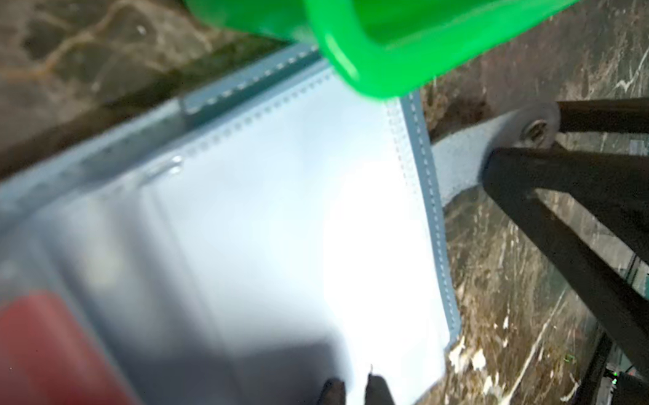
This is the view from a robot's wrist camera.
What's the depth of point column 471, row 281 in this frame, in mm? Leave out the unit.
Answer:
157
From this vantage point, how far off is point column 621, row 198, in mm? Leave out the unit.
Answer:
96
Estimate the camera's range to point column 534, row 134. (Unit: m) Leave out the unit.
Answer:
0.122
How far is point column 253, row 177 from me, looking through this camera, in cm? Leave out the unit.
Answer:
7.3
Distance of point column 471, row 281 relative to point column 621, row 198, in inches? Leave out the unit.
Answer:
2.7
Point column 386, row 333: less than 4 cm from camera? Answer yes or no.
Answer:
no
